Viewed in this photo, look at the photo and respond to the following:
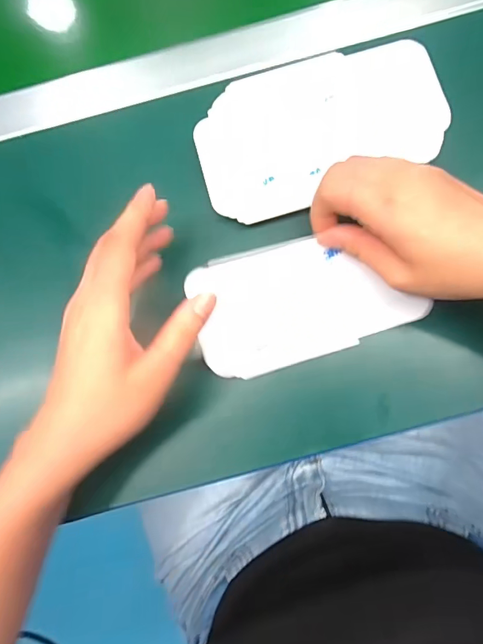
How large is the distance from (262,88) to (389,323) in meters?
0.201

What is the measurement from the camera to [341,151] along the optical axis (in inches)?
11.57

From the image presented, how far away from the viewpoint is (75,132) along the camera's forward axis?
0.334 meters

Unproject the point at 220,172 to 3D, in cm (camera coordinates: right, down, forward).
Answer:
(-1.5, -11.0, 30.6)

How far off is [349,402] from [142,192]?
19.8 centimetres

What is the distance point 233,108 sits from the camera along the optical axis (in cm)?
31.0

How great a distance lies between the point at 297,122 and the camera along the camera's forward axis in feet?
0.994

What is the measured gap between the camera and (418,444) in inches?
17.85

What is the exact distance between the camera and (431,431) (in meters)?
0.455

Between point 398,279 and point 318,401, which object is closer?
point 398,279

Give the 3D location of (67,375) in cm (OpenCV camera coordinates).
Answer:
(-9.2, 2.8, 22.9)

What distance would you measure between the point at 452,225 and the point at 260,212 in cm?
13.6

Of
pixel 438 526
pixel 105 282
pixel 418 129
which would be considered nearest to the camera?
pixel 105 282

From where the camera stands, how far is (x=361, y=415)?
0.987 feet

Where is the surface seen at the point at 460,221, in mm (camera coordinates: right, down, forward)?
(111, -51, 209)

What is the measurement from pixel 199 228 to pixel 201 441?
0.510 ft

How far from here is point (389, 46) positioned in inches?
12.23

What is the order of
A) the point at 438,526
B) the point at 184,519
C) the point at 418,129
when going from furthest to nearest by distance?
the point at 184,519
the point at 438,526
the point at 418,129

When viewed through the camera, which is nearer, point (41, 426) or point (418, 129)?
point (41, 426)

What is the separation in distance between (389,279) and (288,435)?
5.37 inches

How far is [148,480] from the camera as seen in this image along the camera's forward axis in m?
0.316

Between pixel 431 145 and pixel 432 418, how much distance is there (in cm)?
19.6
